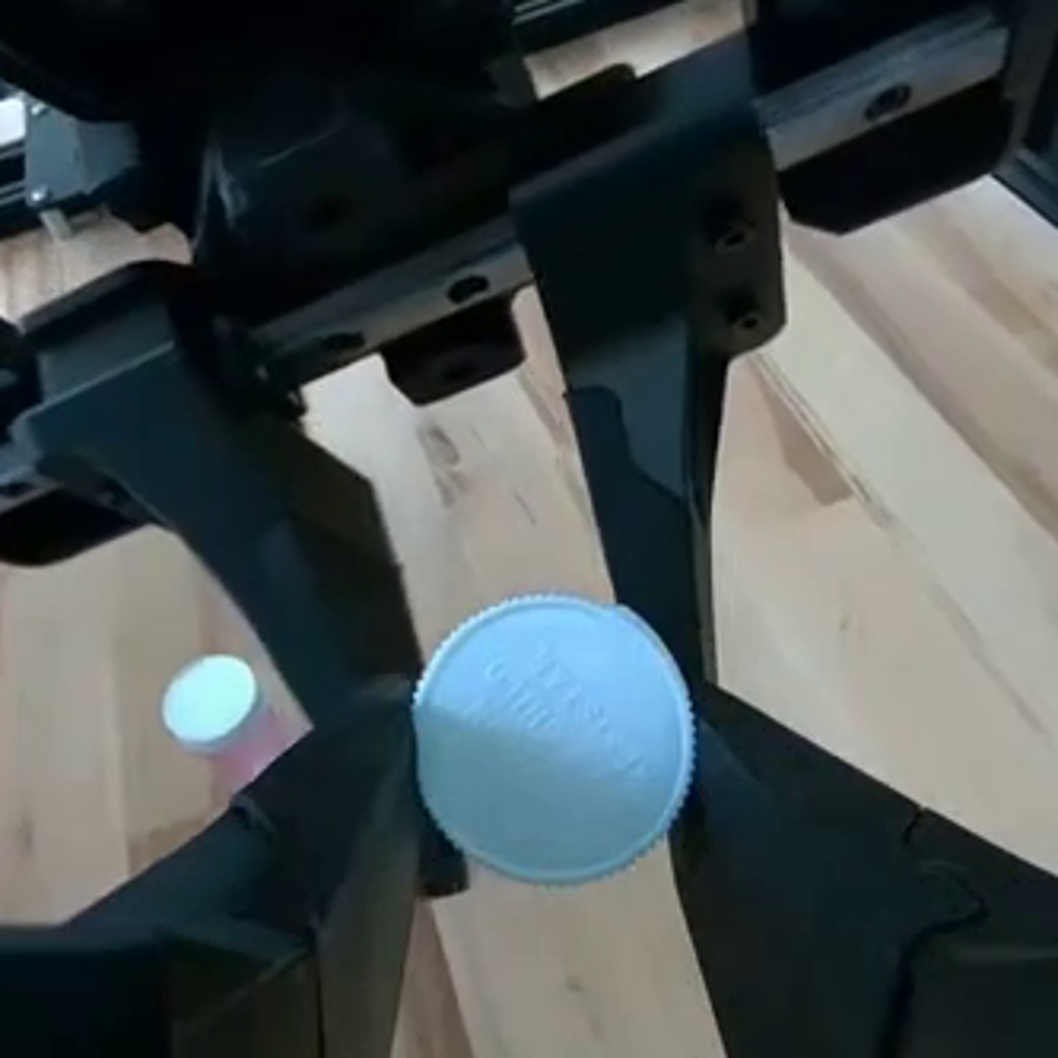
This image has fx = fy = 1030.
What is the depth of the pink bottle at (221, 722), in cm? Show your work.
Physical size ≈ 2.4 cm
Edges: (186, 748), (261, 694)
Size in the image = sqrt((261 - 186)^2 + (748 - 694)^2) = 92 px
Distance = focal length * physical size / size in the image = 1030 * 2.4 / 92 = 26.9 cm
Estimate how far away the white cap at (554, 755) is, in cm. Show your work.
Physical size ≈ 2.5 cm
Edges: (554, 598), (554, 881)
Size in the image = 881 - 598 = 283 px
Distance = focal length * physical size / size in the image = 1030 * 2.5 / 283 = 9.1 cm
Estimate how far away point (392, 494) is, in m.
0.396
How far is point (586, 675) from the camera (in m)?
0.093
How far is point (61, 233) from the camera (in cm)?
56.9
